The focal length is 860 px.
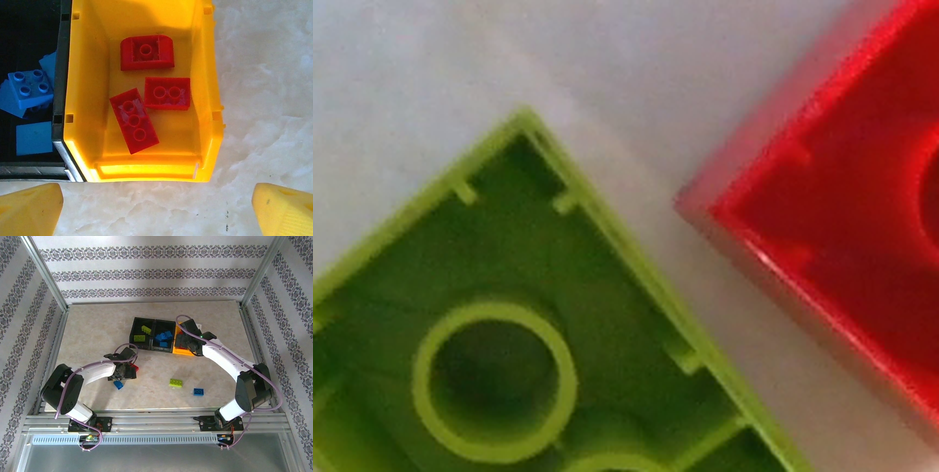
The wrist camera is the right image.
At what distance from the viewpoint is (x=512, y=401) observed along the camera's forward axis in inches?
3.22

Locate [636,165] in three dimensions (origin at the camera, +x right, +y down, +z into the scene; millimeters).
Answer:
(1, -7, 90)

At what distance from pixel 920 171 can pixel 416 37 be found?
0.048 meters

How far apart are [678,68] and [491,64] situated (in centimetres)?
1.9

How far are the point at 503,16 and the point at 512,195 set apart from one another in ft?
0.058

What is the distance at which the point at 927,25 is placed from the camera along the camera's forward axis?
0.073 meters

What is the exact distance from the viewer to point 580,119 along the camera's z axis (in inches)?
3.52

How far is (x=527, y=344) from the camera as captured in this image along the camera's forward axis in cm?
8.6

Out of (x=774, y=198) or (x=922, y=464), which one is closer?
(x=774, y=198)

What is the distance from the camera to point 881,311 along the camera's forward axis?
7.7cm

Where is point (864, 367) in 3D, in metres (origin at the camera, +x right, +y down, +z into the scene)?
(0.021, 0.012, 0.080)

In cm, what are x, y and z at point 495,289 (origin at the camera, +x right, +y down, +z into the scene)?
(-1.3, 0.5, 8.2)

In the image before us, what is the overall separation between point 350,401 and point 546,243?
0.082 ft

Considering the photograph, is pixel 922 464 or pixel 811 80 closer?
pixel 811 80

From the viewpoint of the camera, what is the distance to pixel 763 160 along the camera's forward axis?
0.068 metres

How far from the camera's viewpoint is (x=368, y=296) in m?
0.085

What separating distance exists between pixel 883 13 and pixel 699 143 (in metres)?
0.024

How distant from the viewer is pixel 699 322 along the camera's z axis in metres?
0.092

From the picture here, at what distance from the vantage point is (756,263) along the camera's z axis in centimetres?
7.4
